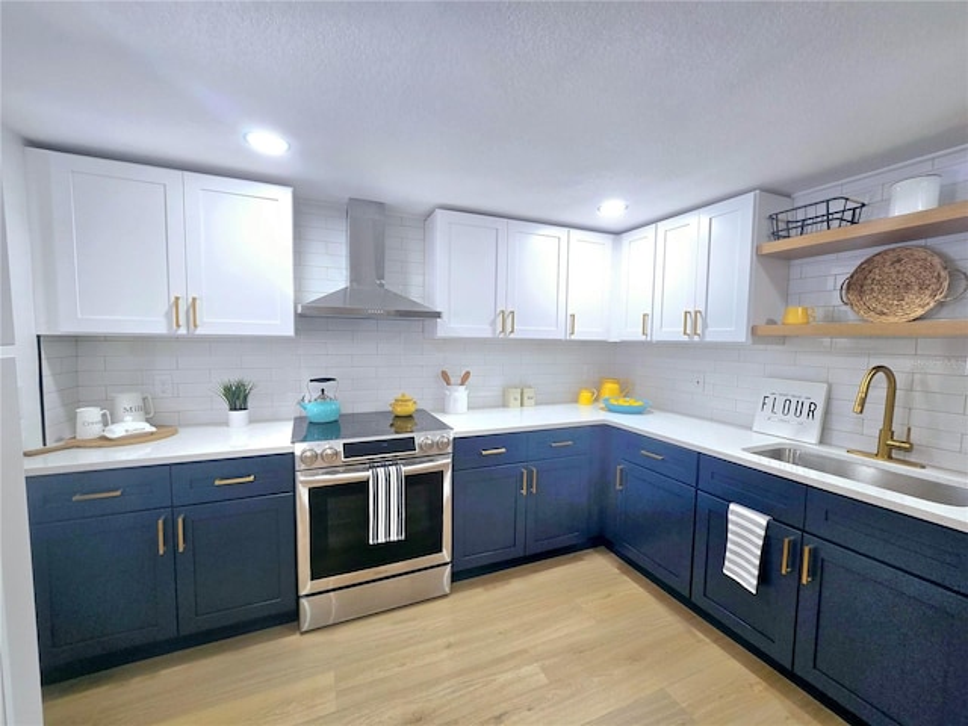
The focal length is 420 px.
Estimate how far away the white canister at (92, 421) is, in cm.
202.5
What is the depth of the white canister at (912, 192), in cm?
177.3
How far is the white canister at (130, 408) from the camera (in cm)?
221.7
